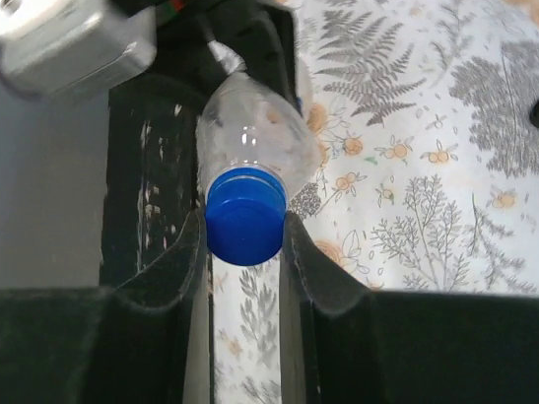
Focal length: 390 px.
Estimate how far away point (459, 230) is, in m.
0.32
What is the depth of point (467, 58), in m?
0.36
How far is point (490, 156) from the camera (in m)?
0.33
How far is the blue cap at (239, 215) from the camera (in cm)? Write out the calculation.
Actual span ≈ 2.7 cm
Edges: (205, 212), (284, 221)
Span in the image = √((284 - 205)² + (221 - 212)²) = 80 px
Distance from the camera = focal length × actual span / span in the image = 390 × 2.7 / 80 = 13.2 cm
